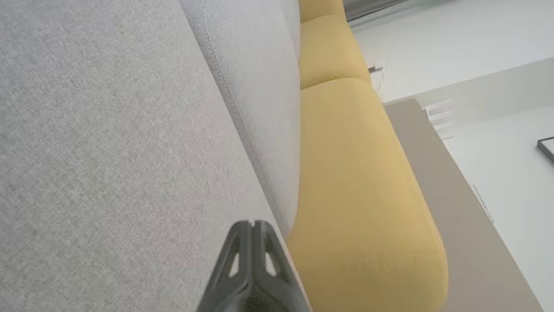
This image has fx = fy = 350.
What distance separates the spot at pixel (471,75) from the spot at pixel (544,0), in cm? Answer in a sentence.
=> In the real scene, the spot at pixel (471,75) and the spot at pixel (544,0) are separated by 113.2 cm, point to point.
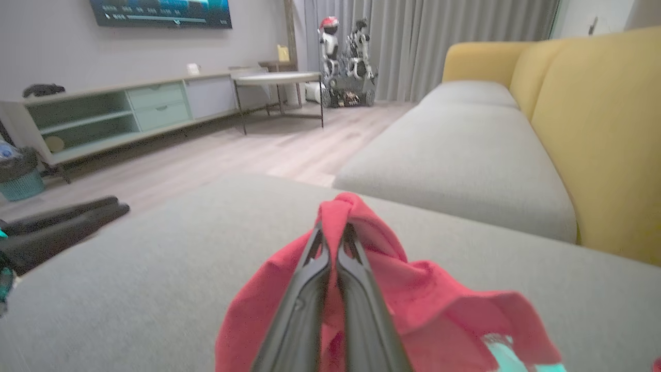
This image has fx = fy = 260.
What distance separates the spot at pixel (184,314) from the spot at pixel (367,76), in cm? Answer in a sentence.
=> In the real scene, the spot at pixel (184,314) and the spot at pixel (367,76) are separated by 346.5 cm, point to point.
